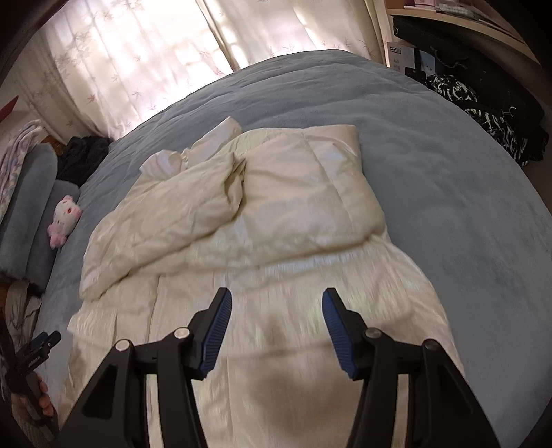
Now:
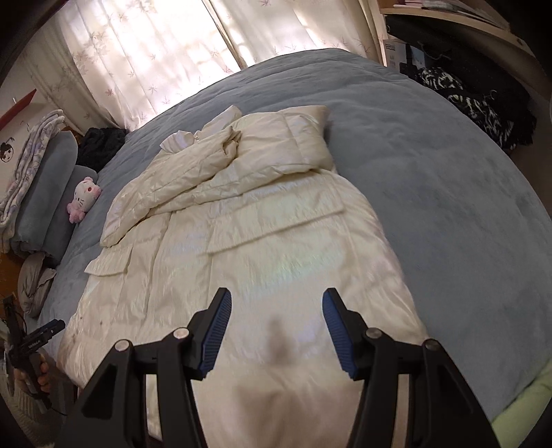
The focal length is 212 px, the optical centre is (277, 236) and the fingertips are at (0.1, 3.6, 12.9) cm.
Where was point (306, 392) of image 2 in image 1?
out of view
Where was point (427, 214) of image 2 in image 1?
[486, 295]
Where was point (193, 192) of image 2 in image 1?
[185, 253]
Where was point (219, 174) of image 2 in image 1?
[221, 231]
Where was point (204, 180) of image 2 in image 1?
[200, 238]
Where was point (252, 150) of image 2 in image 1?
[269, 199]
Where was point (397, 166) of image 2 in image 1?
[451, 222]
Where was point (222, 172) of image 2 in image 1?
[226, 229]
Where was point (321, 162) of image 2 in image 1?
[375, 227]
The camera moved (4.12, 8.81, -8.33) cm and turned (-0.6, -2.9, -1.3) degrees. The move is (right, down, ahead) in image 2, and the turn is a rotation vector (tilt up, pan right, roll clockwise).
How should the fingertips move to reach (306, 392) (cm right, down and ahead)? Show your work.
Match in image 1: out of view, so can't triangulate
Depth ≈ 12.5 cm
Right of the camera ≈ 2.2 cm
Down from the camera ≈ 11.7 cm
From the fingertips = (right, down, depth) - fingertips = (2.2, 11.7, 12.5) - (0.1, 3.6, 12.9) = (2.1, 8.1, -0.4) cm
If I closed now, would that point be between the fingertips? no
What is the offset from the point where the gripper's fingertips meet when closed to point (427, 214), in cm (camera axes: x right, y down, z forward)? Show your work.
Match in image 1: (486, 295)
Lens distortion: too large to triangulate
Depth ≈ 20.1 cm
Right of the camera ≈ 17.6 cm
Down from the camera ≈ -2.5 cm
From the fingertips = (right, down, depth) - fingertips = (17.6, -2.5, 20.1) - (0.1, 3.6, 12.9) = (17.5, -6.1, 7.2) cm
If I closed now, would that point be between the fingertips? no
